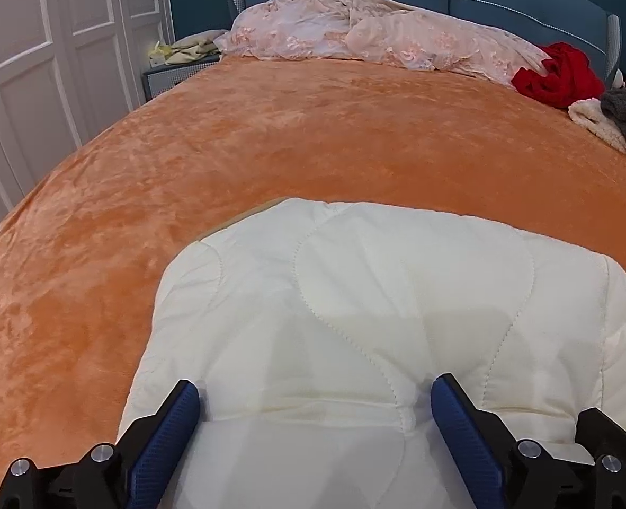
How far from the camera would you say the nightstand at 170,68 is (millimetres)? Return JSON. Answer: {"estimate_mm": 1280}
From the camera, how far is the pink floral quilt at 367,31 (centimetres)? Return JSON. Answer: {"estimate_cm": 86.2}
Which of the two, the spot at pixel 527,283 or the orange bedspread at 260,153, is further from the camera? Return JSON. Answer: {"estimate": "orange bedspread at 260,153"}
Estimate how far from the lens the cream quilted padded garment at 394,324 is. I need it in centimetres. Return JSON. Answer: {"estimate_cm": 11.9}
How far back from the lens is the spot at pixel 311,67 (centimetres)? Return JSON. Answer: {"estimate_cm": 79.0}
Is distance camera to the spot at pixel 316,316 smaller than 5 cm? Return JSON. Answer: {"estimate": false}
